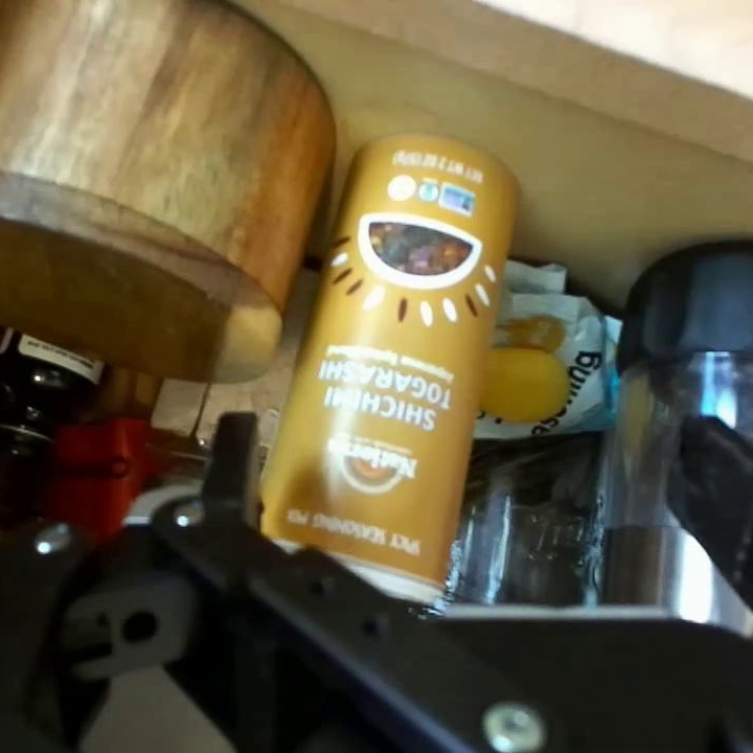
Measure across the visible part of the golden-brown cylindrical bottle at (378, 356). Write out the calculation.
Actual span ≈ 4.7 cm
Edges: (304, 340), (486, 381)
Apparent span = √((486 - 304)² + (381 - 340)²) = 187 px
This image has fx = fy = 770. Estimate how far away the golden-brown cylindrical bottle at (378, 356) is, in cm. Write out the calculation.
Distance from the camera = focal length · actual span / apparent span = 770 · 4.7 / 187 = 19.4 cm
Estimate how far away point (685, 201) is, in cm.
19.4
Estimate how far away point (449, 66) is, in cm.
16.8
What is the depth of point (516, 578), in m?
0.32
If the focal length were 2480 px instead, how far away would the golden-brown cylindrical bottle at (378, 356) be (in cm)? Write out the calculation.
Distance from the camera = focal length · actual span / apparent span = 2480 · 4.7 / 187 = 62.3 cm
